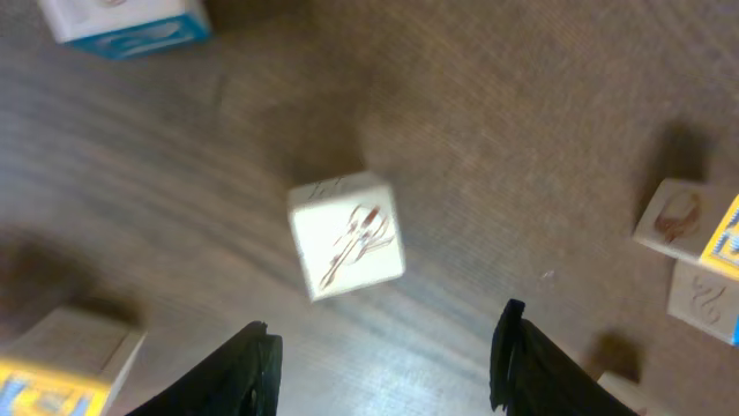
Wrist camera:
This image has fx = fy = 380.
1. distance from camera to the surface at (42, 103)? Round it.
About 12cm.
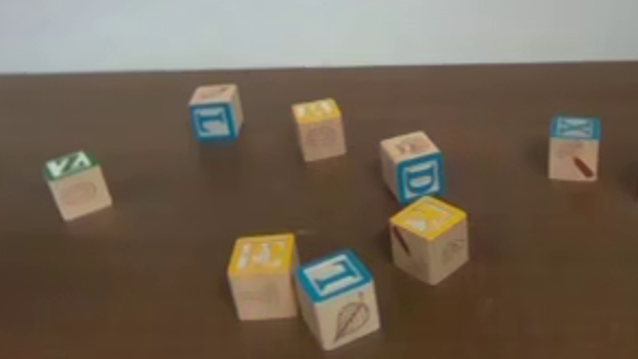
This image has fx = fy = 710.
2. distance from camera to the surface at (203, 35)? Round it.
About 66cm.
